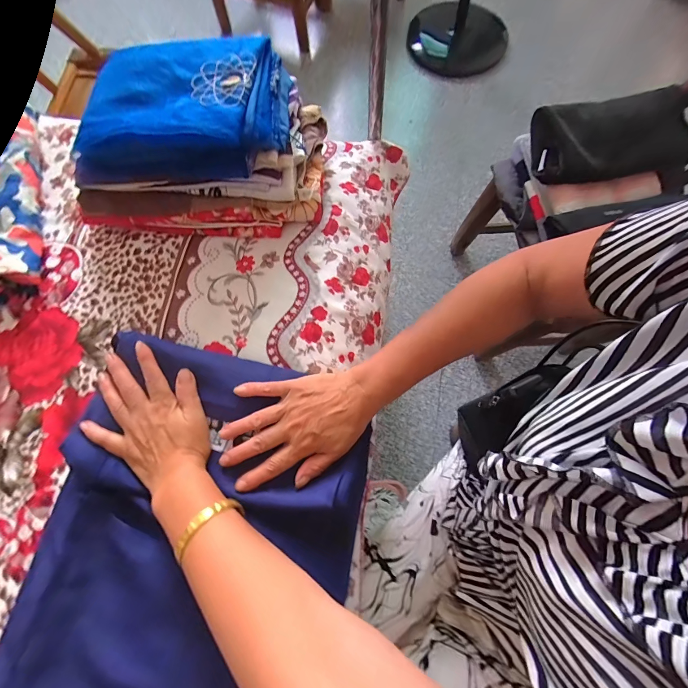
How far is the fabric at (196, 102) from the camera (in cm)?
37.3
